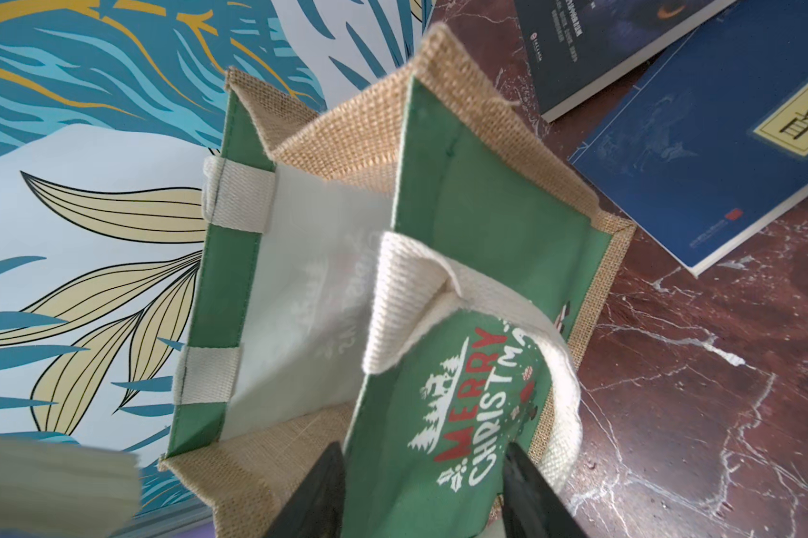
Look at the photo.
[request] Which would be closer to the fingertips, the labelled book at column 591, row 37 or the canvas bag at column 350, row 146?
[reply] The canvas bag
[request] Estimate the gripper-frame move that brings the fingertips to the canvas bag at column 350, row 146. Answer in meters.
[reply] Left by 0.029 meters / up by 0.073 meters / forward by 0.075 meters
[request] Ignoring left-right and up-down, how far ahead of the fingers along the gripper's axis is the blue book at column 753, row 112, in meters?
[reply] 0.163 meters
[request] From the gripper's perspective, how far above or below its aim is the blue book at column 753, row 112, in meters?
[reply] Up by 0.083 meters
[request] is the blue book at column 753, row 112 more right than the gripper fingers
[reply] Yes
